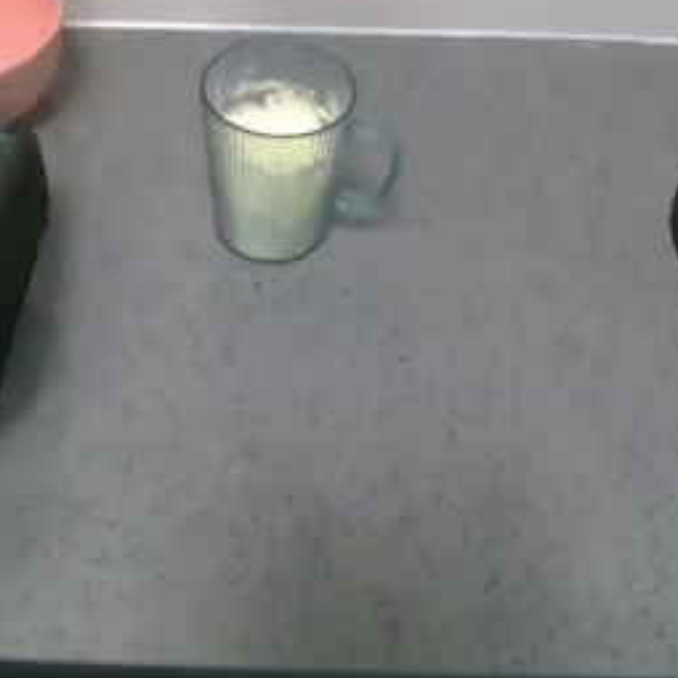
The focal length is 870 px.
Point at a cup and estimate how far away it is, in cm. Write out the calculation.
Location: (267, 73)
Edges: (291, 39), (313, 245)
Apparent size = sqrt((313 - 291)^2 + (245 - 39)^2) = 207 px
Real size ≈ 12.1 cm
Distance = focal length * real size / apparent size = 870 * 12.1 / 207 = 50.9 cm
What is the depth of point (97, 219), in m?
0.543
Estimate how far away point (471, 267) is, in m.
0.530
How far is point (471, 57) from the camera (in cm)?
68.0
